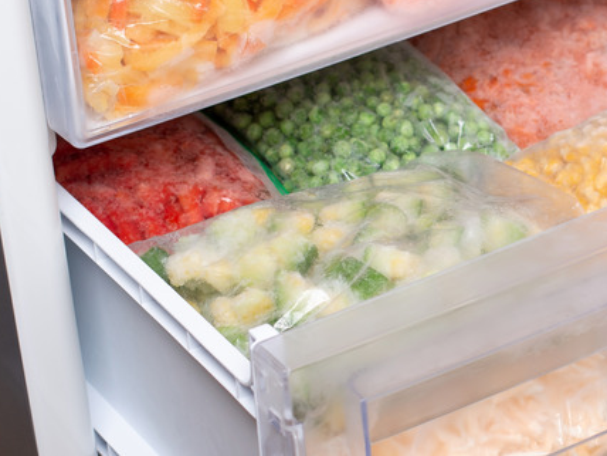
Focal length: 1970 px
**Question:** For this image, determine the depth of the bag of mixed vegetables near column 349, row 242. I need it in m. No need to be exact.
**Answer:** 0.93 m

